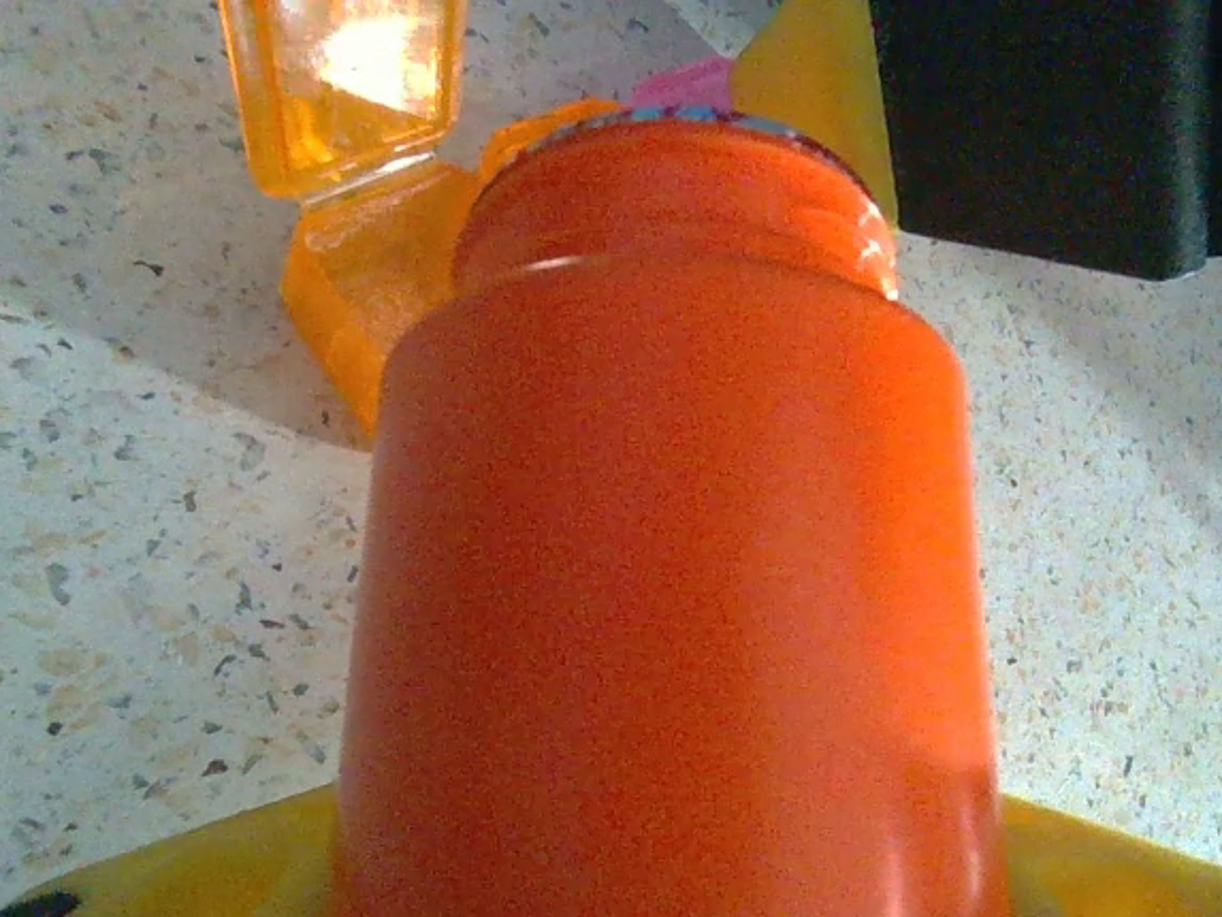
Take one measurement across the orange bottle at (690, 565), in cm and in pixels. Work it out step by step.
Real span ≈ 4.5 cm
Endpoints: (365, 565), (977, 565)
Span in the image = 977 - 365 = 612 px
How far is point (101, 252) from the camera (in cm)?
10.8
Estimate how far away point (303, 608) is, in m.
0.11
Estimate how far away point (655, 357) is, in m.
0.05
